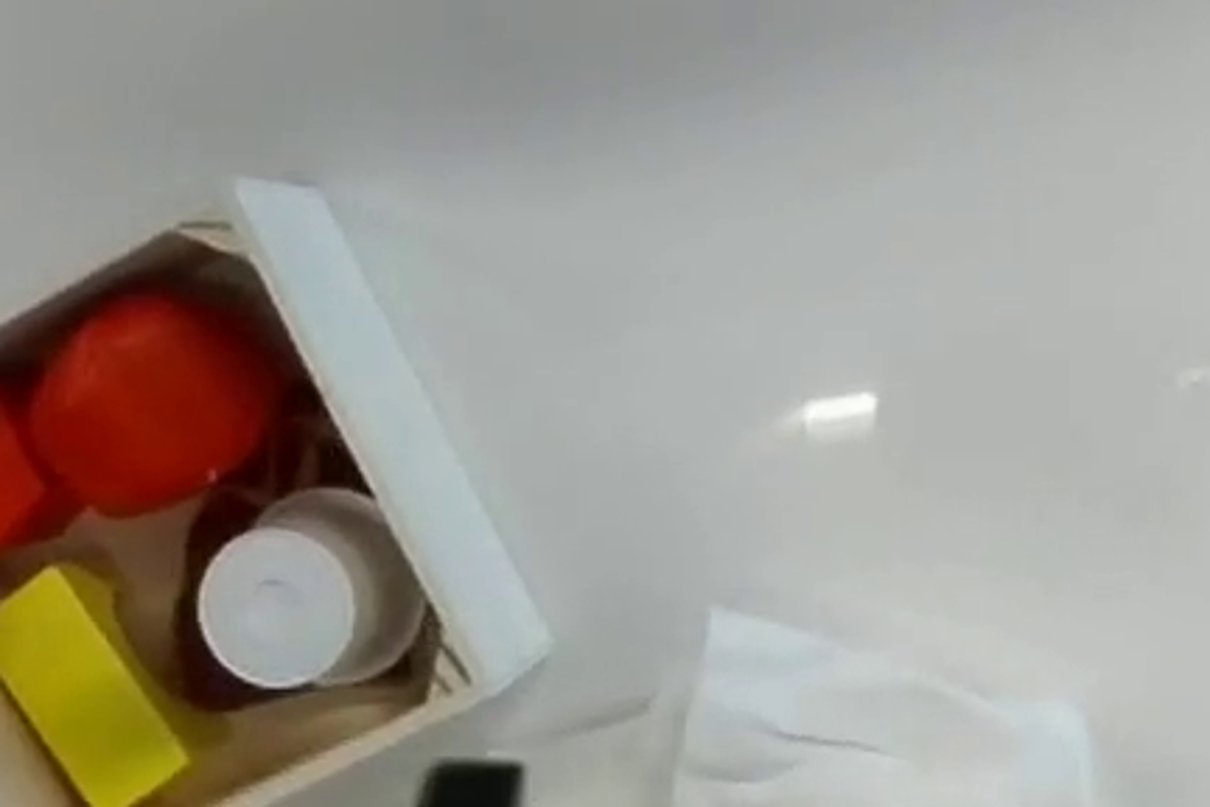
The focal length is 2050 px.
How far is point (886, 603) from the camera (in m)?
0.515
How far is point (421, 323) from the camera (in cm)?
52.1
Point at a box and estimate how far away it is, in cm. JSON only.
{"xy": [261, 259], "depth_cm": 46.2}
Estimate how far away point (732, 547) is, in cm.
51.8
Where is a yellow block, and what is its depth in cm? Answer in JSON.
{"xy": [51, 645], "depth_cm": 51.2}
